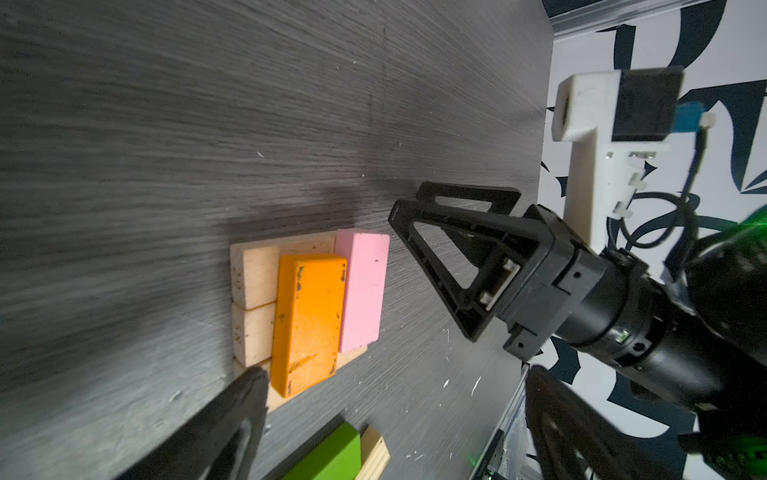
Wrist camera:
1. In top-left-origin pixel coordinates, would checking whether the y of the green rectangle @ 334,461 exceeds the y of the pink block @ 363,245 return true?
yes
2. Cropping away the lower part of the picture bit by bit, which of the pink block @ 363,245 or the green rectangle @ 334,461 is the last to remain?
the pink block
